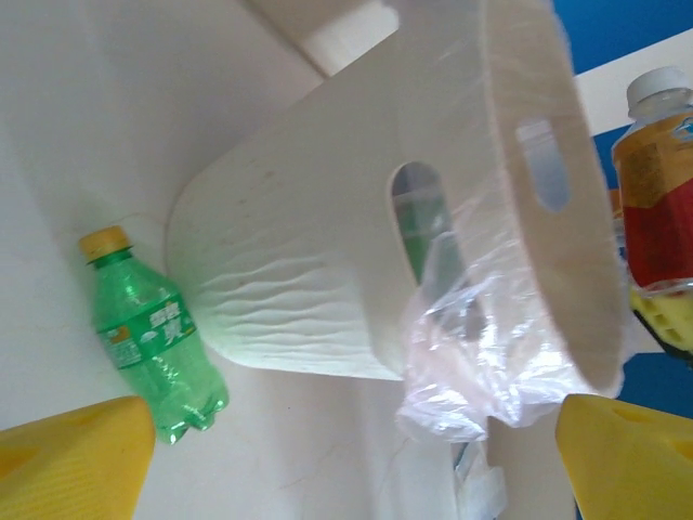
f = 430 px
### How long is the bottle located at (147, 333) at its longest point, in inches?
6.1

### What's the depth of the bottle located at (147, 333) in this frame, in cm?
28.7

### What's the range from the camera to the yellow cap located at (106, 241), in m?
0.291

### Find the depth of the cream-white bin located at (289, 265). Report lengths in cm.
25.6

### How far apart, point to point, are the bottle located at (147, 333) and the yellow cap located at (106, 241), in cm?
7.0

